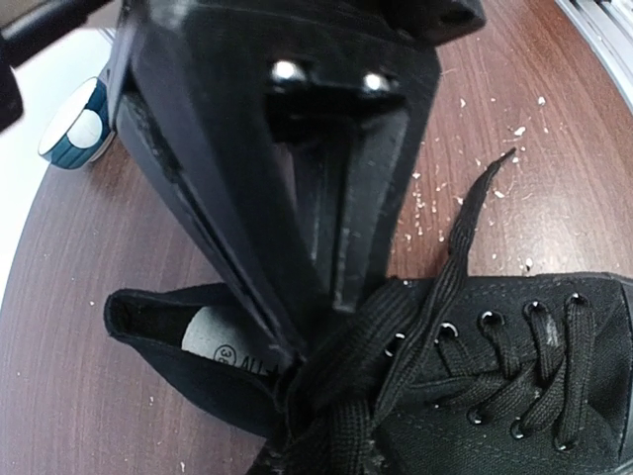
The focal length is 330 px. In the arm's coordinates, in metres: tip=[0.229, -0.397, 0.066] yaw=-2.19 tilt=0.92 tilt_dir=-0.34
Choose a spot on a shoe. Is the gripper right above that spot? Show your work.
Shoe: at (458, 373)
Where the gripper would land: (328, 420)
Gap right in the image ~ 0.040 m
Gap up in the image ~ 0.013 m
Image right, in the arm's axes = (cos(yaw), sin(yaw)) = (cos(-2.19), sin(-2.19)) = (-0.580, -0.814)
Image up, in the arm's axes = (-sin(yaw), cos(yaw)) = (0.814, -0.580)
Move = gap right * image right + gap up * image up = 0.040 * (-0.580, -0.814) + 0.013 * (0.814, -0.580) = (-0.013, -0.040) m
New position = tip + move = (0.229, -0.397) + (-0.013, -0.040) = (0.216, -0.437) m
Distance to move = sqrt((-0.013)**2 + (-0.040)**2) = 0.042 m
Lined up (within 0.02 m)? 0.042 >= 0.02, so no
